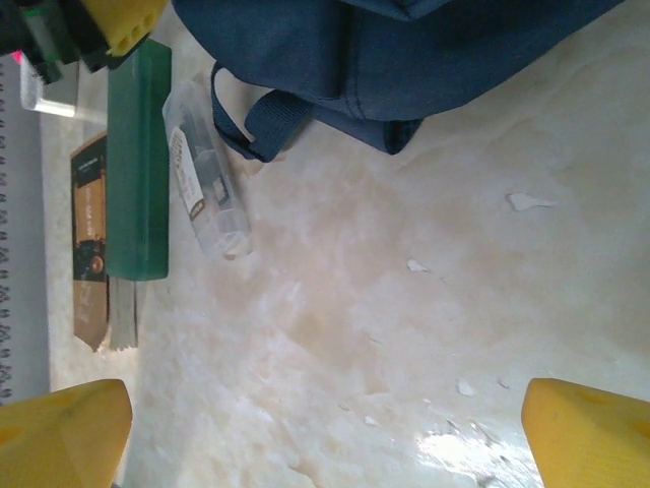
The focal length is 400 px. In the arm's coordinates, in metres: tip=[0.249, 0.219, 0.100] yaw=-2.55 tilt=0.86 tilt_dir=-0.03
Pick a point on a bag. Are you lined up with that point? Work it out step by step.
Bag: pixel (406, 52)
Going straight down, the gripper lands at: (481, 338)
Gap right in the image: about -0.010 m
Gap up in the image: about 0.105 m
Image right, in the arm's axes = (cos(yaw), sin(yaw)) = (cos(-2.55), sin(-2.55)) = (-0.830, -0.558)
Image up, in the arm's axes = (-sin(yaw), cos(yaw)) = (0.558, -0.830)
Move = gap right * image right + gap up * image up = -0.010 * (-0.830, -0.558) + 0.105 * (0.558, -0.830) = (0.067, -0.082) m
Goal = tip + move = (0.249, 0.219) + (0.067, -0.082) = (0.316, 0.137) m
Distance to move = sqrt(0.067^2 + (-0.082)^2) = 0.106 m
Lined up (within 0.02 m)? 0.106 >= 0.02, so no
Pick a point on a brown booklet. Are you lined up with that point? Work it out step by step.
Brown booklet: pixel (89, 245)
Going straight down, the gripper lands at: (481, 338)
Gap right in the image: about -0.397 m
Gap up in the image: about 0.042 m
Image right, in the arm's axes = (cos(yaw), sin(yaw)) = (cos(-2.55), sin(-2.55)) = (-0.830, -0.558)
Image up, in the arm's axes = (-sin(yaw), cos(yaw)) = (0.558, -0.830)
Move = gap right * image right + gap up * image up = -0.397 * (-0.830, -0.558) + 0.042 * (0.558, -0.830) = (0.353, 0.187) m
Goal = tip + move = (0.249, 0.219) + (0.353, 0.187) = (0.602, 0.406) m
Distance to move = sqrt(0.353^2 + 0.187^2) = 0.399 m
Lined up (within 0.02 m)? 0.399 >= 0.02, so no
